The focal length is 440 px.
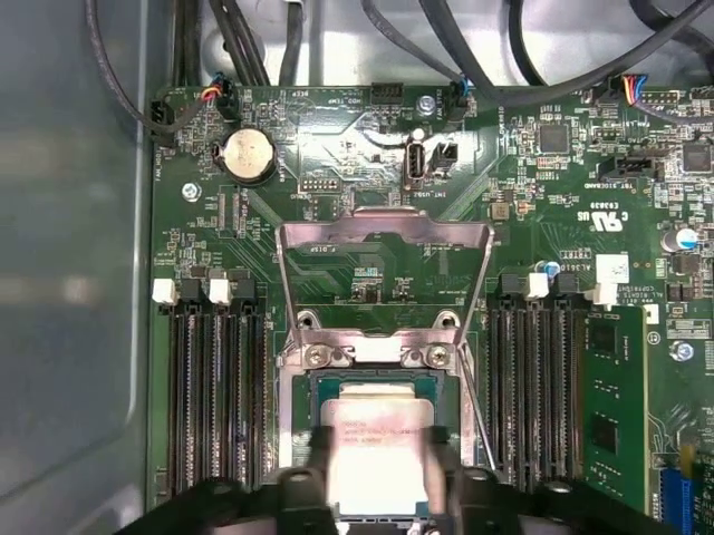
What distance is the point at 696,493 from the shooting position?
0.518ft

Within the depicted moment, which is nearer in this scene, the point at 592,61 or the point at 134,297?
the point at 134,297

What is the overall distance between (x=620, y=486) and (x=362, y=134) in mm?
158

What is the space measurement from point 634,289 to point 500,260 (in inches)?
2.15

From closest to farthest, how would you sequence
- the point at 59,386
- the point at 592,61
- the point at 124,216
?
the point at 59,386 → the point at 124,216 → the point at 592,61

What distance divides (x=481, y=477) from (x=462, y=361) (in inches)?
2.40

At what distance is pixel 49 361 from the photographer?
123 millimetres

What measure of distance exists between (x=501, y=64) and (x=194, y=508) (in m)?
0.200

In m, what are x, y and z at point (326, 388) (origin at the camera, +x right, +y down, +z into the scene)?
(-0.011, 0.044, 0.166)

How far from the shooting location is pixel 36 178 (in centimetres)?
11.7

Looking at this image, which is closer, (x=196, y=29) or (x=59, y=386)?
(x=59, y=386)

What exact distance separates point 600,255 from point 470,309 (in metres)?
0.057

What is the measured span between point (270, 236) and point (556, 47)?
0.150 meters

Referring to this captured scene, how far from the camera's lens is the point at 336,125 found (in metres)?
0.179

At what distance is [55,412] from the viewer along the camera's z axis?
0.125 m

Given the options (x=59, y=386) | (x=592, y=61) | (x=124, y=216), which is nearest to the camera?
(x=59, y=386)

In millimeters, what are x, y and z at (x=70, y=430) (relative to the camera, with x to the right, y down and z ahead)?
(-86, 48, 132)

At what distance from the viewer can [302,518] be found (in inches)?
3.74

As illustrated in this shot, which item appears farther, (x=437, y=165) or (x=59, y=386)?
(x=437, y=165)

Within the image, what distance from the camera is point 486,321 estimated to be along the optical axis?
0.173 metres

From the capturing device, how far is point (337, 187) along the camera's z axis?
0.178 m

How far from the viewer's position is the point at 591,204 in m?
0.176

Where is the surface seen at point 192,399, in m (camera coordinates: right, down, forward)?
(-0.063, 0.050, 0.172)
